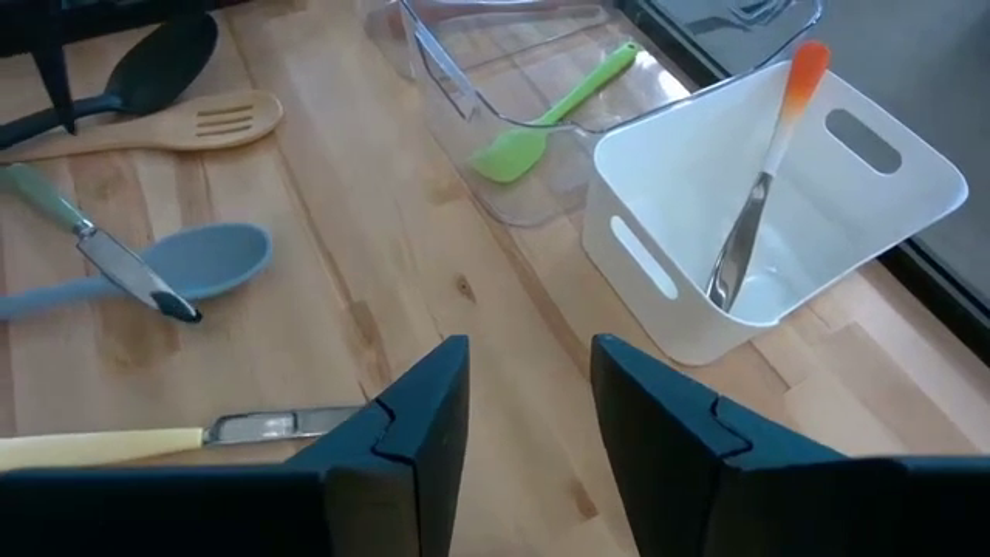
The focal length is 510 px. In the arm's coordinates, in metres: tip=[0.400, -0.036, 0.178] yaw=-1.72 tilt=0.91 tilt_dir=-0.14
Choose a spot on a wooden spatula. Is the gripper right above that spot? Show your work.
Wooden spatula: pixel (170, 126)
Going straight down, the gripper lands at: (513, 493)
Gap right in the image ≈ -0.259 m
Gap up in the image ≈ 0.253 m
Image right, in the arm's axes = (cos(yaw), sin(yaw)) = (cos(-1.72), sin(-1.72)) = (-0.149, -0.989)
Image up, in the arm's axes = (-sin(yaw), cos(yaw)) = (0.989, -0.149)
Move = gap right × image right + gap up × image up = -0.259 × (-0.149, -0.989) + 0.253 × (0.989, -0.149) = (0.289, 0.218) m
Goal = tip + move = (0.400, -0.036) + (0.289, 0.218) = (0.689, 0.182) m
Length of the move = √(0.289² + 0.218²) = 0.362 m
Lined up (within 0.02 m)? 0.362 ≥ 0.02, so no
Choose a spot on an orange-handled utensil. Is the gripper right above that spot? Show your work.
Orange-handled utensil: pixel (768, 163)
Going straight down, the gripper lands at: (513, 493)
Gap right in the image ≈ 0.165 m
Gap up in the image ≈ 0.191 m
Image right, in the arm's axes = (cos(yaw), sin(yaw)) = (cos(-1.72), sin(-1.72)) = (-0.149, -0.989)
Image up, in the arm's axes = (-sin(yaw), cos(yaw)) = (0.989, -0.149)
Move = gap right × image right + gap up × image up = 0.165 × (-0.149, -0.989) + 0.191 × (0.989, -0.149) = (0.164, -0.192) m
Goal = tip + move = (0.400, -0.036) + (0.164, -0.192) = (0.564, -0.228) m
Length of the move = √(0.164² + (-0.192)²) = 0.253 m
Lined up (within 0.02 m)? 0.253 ≥ 0.02, so no
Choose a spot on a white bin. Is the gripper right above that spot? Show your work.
White bin: pixel (867, 232)
Going straight down, the gripper lands at: (513, 493)
Gap right in the image ≈ 0.241 m
Gap up in the image ≈ 0.162 m
Image right, in the arm's axes = (cos(yaw), sin(yaw)) = (cos(-1.72), sin(-1.72)) = (-0.149, -0.989)
Image up, in the arm's axes = (-sin(yaw), cos(yaw)) = (0.989, -0.149)
Move = gap right × image right + gap up × image up = 0.241 × (-0.149, -0.989) + 0.162 × (0.989, -0.149) = (0.124, -0.262) m
Goal = tip + move = (0.400, -0.036) + (0.124, -0.262) = (0.524, -0.298) m
Length of the move = √(0.124² + (-0.262)²) = 0.290 m
Lined up (within 0.02 m)? 0.290 ≥ 0.02, so no
